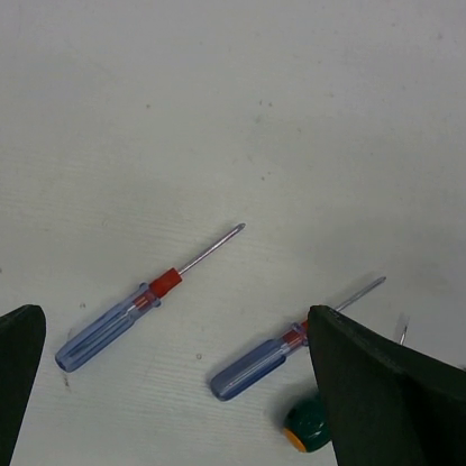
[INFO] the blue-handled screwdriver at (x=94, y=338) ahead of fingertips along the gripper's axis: 69 mm.
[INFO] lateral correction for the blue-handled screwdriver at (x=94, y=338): Left.
